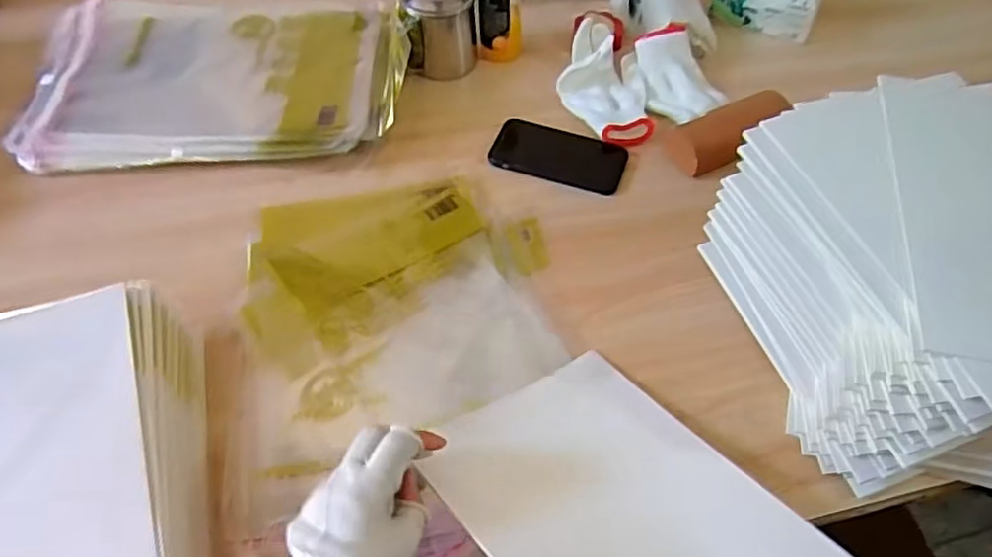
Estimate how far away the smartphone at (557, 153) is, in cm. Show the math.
Edge pixels: (494, 139), (623, 174)
True span across the view ≈ 15.6 cm
Span in the image = √((623 − 494)² + (174 − 139)²) = 134 px
Focal length ≈ 640 px
Distance from the camera = focal length × true span ÷ span in the image = 640 × 15.6 ÷ 134 = 74.5 cm
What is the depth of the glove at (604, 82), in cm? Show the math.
Edge pixels: (584, 13), (628, 146)
True span across the view ≈ 17.4 cm
Span in the image = √((628 − 584)² + (146 − 13)²) = 140 px
Distance from the camera = focal length × true span ÷ span in the image = 640 × 17.4 ÷ 140 = 79.5 cm
